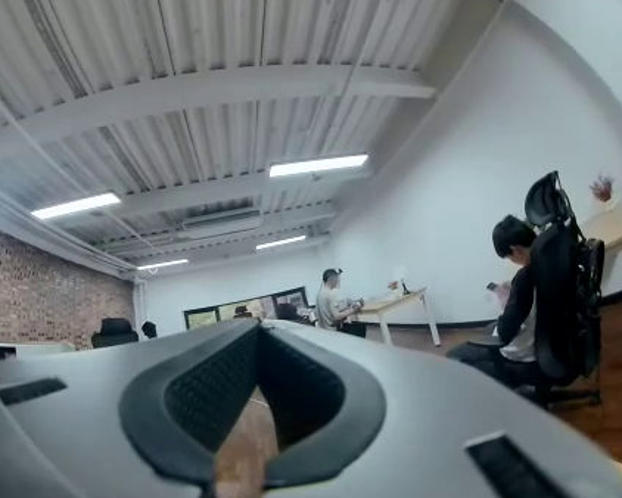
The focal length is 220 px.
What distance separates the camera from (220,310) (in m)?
4.910

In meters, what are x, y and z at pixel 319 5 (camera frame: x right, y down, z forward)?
(0.178, -1.808, 1.112)

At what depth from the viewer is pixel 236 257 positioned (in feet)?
16.837

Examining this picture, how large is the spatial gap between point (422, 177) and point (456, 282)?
55.91 inches

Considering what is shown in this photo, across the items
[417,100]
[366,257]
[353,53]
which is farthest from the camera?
[366,257]

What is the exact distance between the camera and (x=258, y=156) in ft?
8.947

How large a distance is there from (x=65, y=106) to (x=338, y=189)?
454.6 cm

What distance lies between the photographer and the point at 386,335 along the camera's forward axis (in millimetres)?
2541

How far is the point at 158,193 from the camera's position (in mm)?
2557

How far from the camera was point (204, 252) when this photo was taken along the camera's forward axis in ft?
16.133

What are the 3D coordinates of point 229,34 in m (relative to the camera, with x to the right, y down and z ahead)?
(-0.533, -1.576, 1.105)

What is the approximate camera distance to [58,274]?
2251mm

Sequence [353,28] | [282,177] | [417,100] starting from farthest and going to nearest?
[282,177]
[417,100]
[353,28]

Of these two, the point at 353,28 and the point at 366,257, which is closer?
the point at 353,28

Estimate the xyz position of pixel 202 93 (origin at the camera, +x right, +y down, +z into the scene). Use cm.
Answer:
(-78.2, -116.5, 128.2)

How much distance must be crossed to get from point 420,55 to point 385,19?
0.739 metres

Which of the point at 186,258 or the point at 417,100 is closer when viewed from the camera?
the point at 417,100

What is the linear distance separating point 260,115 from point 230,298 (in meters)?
4.175

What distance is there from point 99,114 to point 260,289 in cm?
473.6

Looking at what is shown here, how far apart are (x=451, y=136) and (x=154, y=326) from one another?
20.478ft

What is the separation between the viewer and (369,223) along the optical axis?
423.8cm

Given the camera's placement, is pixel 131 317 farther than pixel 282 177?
Yes

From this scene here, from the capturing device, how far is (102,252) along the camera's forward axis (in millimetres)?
3075
